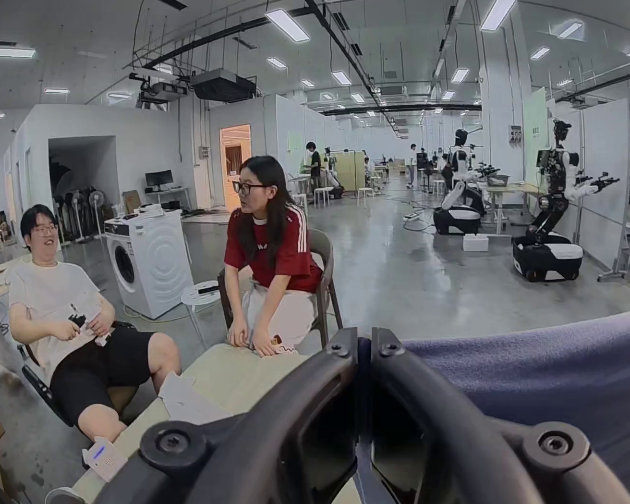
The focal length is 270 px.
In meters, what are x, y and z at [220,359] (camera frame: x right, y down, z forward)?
(-0.382, 0.427, 1.009)

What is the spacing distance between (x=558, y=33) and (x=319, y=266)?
297.52 inches

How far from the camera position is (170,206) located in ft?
21.48

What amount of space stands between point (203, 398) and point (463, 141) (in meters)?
3.99

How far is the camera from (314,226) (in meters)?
4.99

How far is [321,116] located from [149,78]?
4666 mm

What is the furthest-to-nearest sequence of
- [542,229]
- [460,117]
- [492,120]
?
[460,117], [492,120], [542,229]

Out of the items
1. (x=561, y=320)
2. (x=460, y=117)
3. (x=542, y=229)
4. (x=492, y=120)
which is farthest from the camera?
(x=460, y=117)

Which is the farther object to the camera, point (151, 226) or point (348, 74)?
point (348, 74)

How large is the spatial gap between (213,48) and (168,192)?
381.6 cm

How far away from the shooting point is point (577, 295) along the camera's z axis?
1.57 metres

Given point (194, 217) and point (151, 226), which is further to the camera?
point (194, 217)

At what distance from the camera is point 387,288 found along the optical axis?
97.13 inches

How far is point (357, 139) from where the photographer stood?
6.74 metres

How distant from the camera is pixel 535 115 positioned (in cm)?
256.3

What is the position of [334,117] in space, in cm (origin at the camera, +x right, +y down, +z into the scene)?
(44.2, -362.2, 677.1)

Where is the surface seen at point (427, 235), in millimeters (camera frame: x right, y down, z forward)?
(1614, -214, 3702)

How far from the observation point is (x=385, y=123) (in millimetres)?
6307

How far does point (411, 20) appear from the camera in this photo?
4312 millimetres

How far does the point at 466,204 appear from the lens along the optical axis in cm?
370.3

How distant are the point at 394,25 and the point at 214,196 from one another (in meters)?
6.46

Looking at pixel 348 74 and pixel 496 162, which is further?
pixel 348 74

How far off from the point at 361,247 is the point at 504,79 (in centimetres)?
458.9
